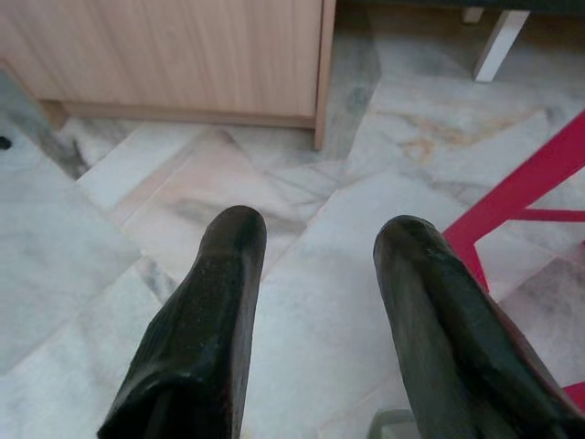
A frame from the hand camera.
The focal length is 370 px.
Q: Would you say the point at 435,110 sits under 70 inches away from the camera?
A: Yes
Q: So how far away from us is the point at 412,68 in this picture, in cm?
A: 91.5 centimetres
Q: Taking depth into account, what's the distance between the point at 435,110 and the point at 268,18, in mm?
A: 477 millimetres
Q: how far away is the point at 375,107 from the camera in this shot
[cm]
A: 84.4 centimetres
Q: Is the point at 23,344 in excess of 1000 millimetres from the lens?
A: No
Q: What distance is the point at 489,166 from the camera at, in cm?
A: 76.5 centimetres
